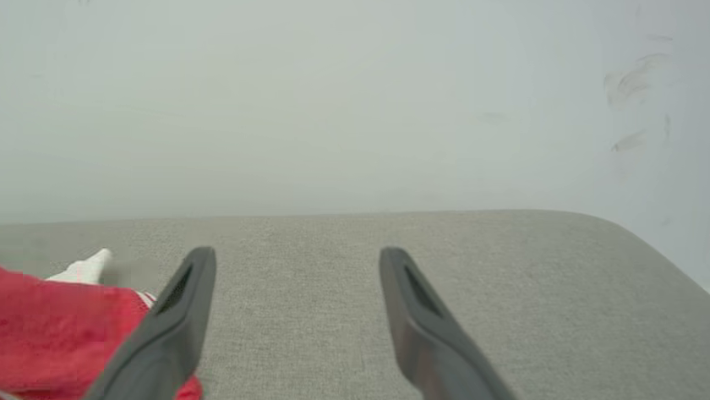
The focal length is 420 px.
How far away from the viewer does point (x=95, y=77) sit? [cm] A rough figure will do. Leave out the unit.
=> 54
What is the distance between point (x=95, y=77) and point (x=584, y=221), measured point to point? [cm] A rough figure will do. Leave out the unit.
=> 66
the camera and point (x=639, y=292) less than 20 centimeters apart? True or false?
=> false
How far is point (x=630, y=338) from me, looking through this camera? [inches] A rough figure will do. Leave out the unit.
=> 13
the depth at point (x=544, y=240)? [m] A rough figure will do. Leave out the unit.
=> 0.45
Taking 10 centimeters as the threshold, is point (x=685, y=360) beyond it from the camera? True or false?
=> true
